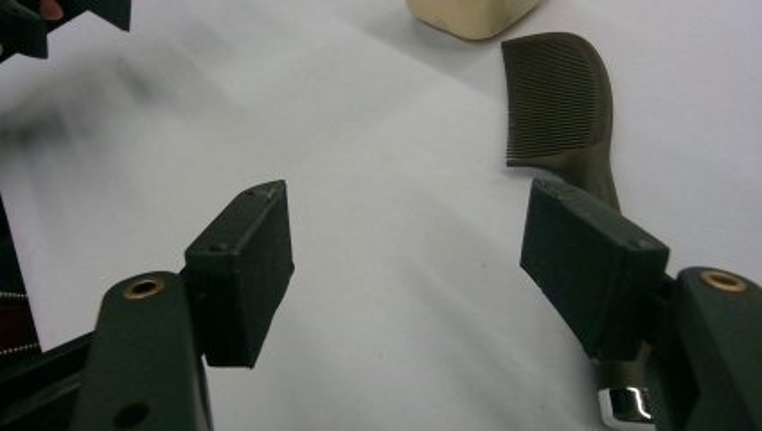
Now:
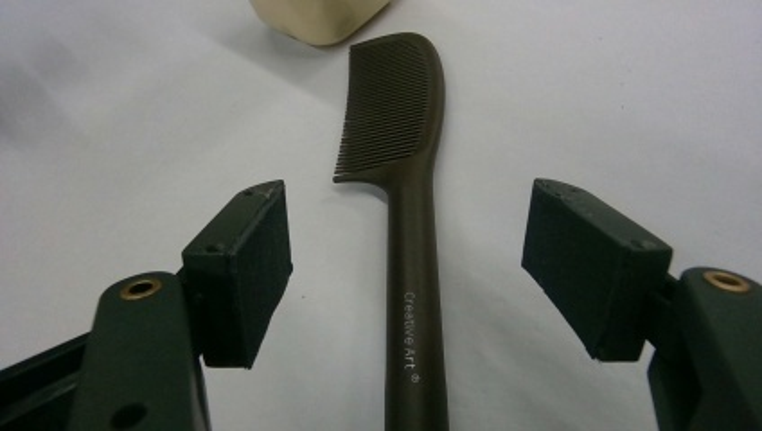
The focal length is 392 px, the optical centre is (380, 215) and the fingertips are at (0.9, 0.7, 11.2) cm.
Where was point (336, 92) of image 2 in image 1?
[493, 83]
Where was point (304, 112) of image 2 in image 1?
[461, 100]
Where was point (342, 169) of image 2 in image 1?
[513, 155]
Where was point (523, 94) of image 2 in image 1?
[692, 96]
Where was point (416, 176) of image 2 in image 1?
[594, 166]
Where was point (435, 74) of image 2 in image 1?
[599, 73]
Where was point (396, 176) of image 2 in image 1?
[573, 165]
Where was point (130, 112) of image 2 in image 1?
[284, 90]
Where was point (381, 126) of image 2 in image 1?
[549, 118]
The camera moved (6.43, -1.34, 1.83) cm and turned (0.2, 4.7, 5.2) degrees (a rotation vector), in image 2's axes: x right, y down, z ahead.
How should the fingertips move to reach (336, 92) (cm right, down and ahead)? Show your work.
Same point in image 1: (493, 83)
Lens distortion: small
With the camera's turn undone = (493, 83) rotated by (-0.2, -4.7, -5.2) degrees = (447, 79)
Parallax in x = 447 - 336 = 111 px
Pixels from centre = 447 - 380 = 67 px
Depth = (focal length * move right - pixels from centre * move ahead) / parallax = (392 * 6.43 - 67 * 1.83) / 111 = (2520.56 - 122.61) / 111 = 2397.95 / 111 = 21.6 cm
Right of the camera = (x - centre x) * depth / focal length = (336 - 380) * 21.6 / 392 = -2.4 cm
Down from the camera = (y - centre y) * depth / focal length = (92 - 215) * 21.6 / 392 = -6.8 cm
From the fingertips = (right, down, depth) - fingertips = (-2.4, -6.8, 21.6) - (0.9, 0.7, 11.2) = (-3.3, -7.5, 10.4) cm
Between the fingers? no
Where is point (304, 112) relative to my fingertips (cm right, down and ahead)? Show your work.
Same point in image 1: (461, 100)
Lens distortion: small
With the camera's turn undone = (461, 100) rotated by (-0.2, -4.7, -5.2) degrees = (417, 98)
Parallax in x = 417 - 304 = 113 px
Pixels from centre = 417 - 380 = 37 px
Depth = (focal length * move right - pixels from centre * move ahead) / parallax = (392 * 6.43 - 37 * 1.83) / 113 = (2520.56 - 67.71) / 113 = 2452.85 / 113 = 21.7 cm
Right of the camera = (x - centre x) * depth / focal length = (304 - 380) * 21.7 / 392 = -4.2 cm
Down from the camera = (y - centre y) * depth / focal length = (112 - 215) * 21.7 / 392 = -5.7 cm
From the fingertips = (right, down, depth) - fingertips = (-4.2, -5.7, 21.7) - (0.9, 0.7, 11.2) = (-5.1, -6.4, 10.5) cm
Between the fingers? no
